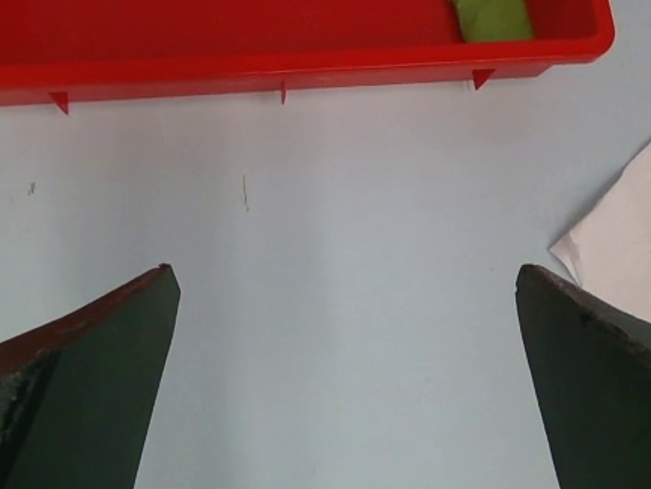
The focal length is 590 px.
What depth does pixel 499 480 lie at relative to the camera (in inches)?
16.00

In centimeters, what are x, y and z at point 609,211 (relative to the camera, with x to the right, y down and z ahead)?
(21.7, -2.5, 43.8)

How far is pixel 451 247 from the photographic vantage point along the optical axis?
422 mm

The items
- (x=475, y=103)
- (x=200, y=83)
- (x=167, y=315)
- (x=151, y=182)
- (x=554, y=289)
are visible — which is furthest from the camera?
(x=475, y=103)

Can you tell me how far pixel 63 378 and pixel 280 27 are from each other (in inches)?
14.81

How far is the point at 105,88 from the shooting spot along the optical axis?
345mm

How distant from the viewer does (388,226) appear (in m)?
0.419

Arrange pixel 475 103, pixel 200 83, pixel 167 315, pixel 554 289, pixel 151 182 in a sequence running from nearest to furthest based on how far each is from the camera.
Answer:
pixel 554 289 → pixel 167 315 → pixel 200 83 → pixel 151 182 → pixel 475 103

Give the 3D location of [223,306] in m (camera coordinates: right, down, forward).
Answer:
(-0.068, 0.041, 0.400)

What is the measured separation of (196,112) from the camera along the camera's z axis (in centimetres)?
41.4

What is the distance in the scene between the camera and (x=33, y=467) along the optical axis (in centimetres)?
8.7

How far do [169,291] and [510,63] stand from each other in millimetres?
301

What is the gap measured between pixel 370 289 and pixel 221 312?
102 millimetres

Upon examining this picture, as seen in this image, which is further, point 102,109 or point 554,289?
point 102,109

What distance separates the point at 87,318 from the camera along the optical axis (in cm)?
11.0

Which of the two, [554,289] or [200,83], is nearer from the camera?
[554,289]

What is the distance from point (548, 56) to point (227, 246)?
24.5 cm

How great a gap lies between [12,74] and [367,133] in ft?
0.749

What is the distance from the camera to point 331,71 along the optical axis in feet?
1.144

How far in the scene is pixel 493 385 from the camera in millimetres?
413

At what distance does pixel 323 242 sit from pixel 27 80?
0.679 feet

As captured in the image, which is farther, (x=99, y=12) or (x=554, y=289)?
(x=99, y=12)

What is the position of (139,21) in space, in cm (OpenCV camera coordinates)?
(-13.3, -15.8, 41.4)
